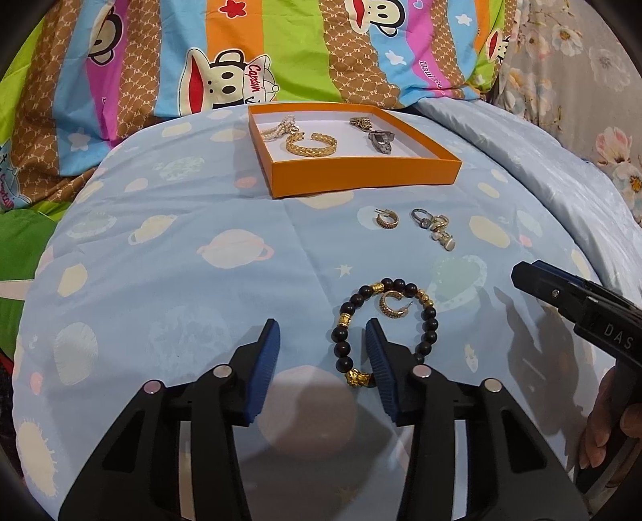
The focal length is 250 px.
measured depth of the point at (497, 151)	33.4 centimetres
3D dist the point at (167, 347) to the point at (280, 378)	6.4 centimetres
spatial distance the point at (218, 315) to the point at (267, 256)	5.0 centimetres
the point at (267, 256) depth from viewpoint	15.6 centimetres
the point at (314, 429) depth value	9.3 centimetres
